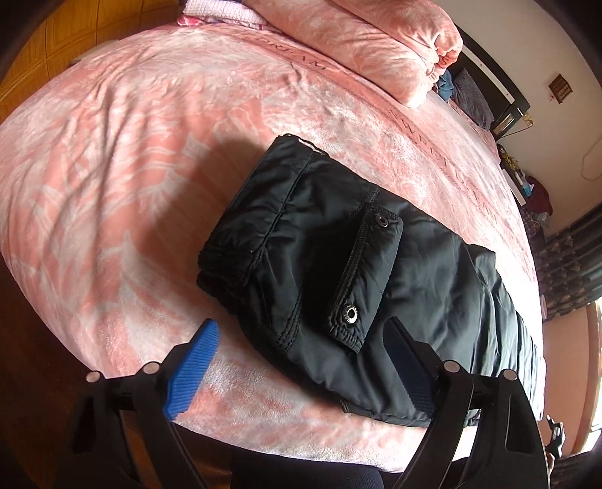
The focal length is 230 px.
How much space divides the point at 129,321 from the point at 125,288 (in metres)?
0.024

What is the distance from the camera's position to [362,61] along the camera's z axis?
16.70 inches

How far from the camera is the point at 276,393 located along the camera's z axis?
0.139 meters

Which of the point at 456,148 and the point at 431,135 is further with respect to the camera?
the point at 456,148

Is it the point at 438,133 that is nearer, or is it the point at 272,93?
the point at 272,93

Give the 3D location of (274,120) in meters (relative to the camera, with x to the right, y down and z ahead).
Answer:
(-0.032, -0.167, 0.250)

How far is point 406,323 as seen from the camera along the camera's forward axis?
0.154 m

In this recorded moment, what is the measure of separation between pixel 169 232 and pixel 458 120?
1313 mm

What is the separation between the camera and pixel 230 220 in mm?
140

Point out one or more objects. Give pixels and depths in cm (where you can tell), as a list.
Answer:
- rolled pink blanket (376, 41)
- pink bed (132, 169): 16.1 cm

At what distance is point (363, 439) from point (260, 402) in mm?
88

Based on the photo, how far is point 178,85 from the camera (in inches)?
8.64

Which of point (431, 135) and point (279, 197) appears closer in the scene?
point (279, 197)

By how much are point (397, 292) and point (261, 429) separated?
14.0cm

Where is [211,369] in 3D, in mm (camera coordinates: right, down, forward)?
(-60, 77, 135)

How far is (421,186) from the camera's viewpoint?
327 millimetres

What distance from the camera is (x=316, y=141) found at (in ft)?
0.872

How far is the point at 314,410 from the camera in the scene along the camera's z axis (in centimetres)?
13.8
